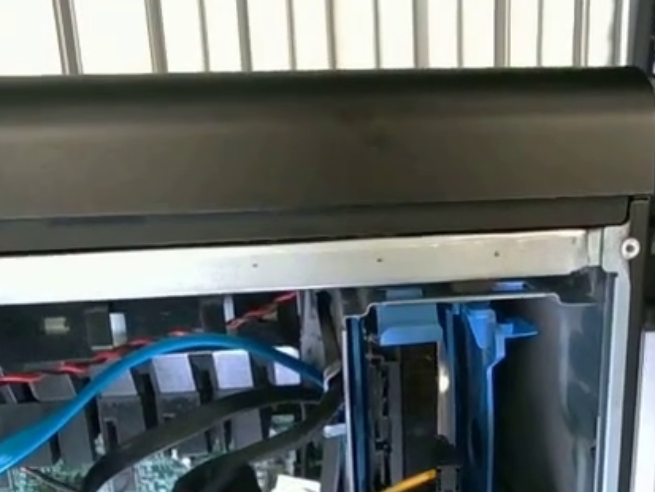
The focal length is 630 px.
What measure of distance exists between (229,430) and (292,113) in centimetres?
13.7

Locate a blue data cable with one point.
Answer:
(56, 426)

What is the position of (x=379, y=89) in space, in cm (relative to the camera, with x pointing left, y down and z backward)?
(-1.2, -3.5, -14.2)

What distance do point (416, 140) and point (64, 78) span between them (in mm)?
79

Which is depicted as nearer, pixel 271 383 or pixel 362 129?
pixel 362 129

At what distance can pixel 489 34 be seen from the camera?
0.30 meters

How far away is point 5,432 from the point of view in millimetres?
228

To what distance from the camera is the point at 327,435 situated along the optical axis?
0.748ft

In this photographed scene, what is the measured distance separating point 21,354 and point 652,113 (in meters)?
0.20

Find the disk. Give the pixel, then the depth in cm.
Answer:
(419, 415), 17.0 cm

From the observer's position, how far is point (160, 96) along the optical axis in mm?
142

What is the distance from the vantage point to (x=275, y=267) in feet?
0.48

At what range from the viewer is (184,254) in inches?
5.69

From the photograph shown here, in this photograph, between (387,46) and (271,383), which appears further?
(387,46)

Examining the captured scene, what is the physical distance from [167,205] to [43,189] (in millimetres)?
26

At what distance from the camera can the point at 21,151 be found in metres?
0.14

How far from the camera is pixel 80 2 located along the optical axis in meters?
0.30

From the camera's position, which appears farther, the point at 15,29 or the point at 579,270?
the point at 15,29

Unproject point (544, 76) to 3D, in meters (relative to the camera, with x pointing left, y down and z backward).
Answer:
(-0.051, -0.039, -0.144)
